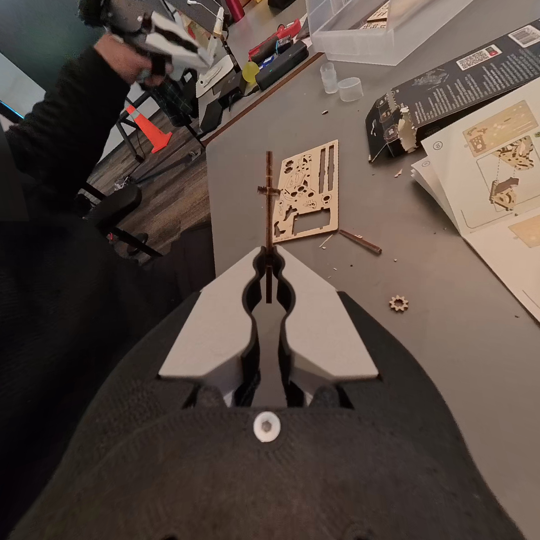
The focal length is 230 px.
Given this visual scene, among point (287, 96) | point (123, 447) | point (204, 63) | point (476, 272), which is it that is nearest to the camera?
point (123, 447)

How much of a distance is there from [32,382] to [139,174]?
3.591m

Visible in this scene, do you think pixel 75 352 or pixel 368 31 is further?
pixel 368 31

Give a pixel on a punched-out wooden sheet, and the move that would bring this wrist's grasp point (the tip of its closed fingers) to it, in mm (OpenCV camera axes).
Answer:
[306, 189], offset (50, -94, 157)

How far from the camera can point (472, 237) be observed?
0.187m

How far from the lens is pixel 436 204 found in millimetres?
216

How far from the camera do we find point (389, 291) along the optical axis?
201mm

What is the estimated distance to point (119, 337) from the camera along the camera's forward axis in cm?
25.9

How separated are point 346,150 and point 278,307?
0.776 feet

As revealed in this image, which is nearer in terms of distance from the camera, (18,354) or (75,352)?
(18,354)

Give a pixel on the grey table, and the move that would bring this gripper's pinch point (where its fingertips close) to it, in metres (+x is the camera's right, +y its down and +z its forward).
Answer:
[433,349], offset (0.120, 0.073, 0.015)

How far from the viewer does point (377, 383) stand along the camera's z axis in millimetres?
62

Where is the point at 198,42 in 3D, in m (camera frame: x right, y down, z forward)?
(-0.301, -0.964, 0.960)

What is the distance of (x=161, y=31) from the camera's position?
391 millimetres

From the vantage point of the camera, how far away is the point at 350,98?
360 mm

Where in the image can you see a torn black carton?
[438, 102]

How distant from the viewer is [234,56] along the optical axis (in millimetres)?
847

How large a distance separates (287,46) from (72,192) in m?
0.605

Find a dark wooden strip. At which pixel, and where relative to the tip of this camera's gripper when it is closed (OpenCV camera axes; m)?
(360, 242), offset (0.092, -0.014, 0.079)

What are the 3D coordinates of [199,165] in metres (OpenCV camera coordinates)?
(-0.704, -1.044, 2.265)

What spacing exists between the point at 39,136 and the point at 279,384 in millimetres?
550

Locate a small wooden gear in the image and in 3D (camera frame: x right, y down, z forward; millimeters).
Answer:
(398,304), at (109, 29, 193)

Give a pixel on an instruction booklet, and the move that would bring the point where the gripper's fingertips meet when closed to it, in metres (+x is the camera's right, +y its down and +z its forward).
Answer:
(482,189), offset (0.168, -0.049, 0.028)
